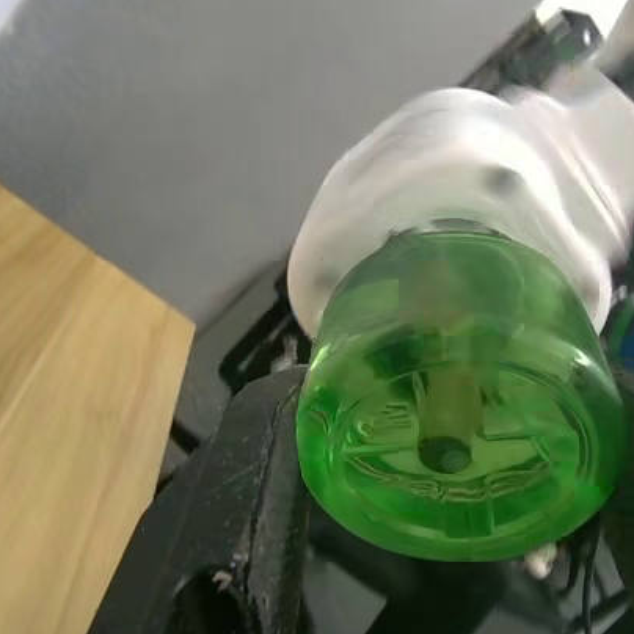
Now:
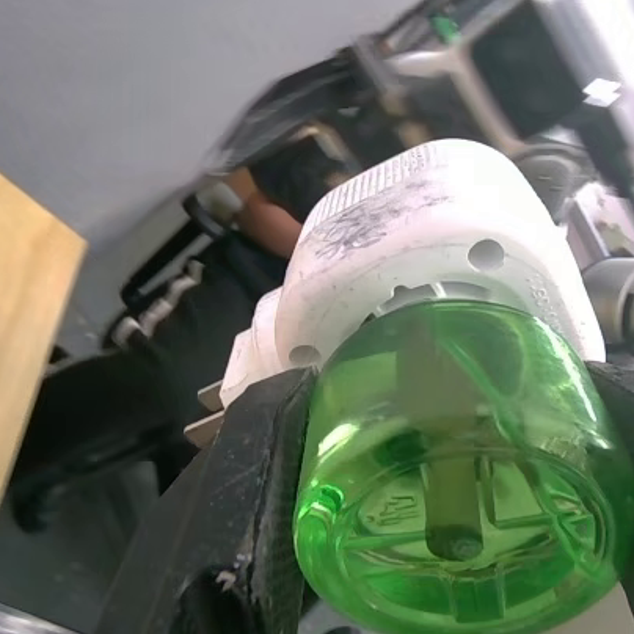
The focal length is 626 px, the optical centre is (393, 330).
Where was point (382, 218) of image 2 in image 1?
moved
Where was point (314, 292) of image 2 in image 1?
moved
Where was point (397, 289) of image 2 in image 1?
moved
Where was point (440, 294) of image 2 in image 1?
moved
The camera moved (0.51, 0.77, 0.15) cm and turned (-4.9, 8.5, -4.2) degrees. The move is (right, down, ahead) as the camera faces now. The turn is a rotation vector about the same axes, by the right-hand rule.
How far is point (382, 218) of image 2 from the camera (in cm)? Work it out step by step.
Match in image 1: it moved, so can't triangulate
Depth ≈ 10.3 cm
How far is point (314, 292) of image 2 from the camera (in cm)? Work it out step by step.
Match in image 1: it moved, so can't triangulate
Depth ≈ 10.4 cm
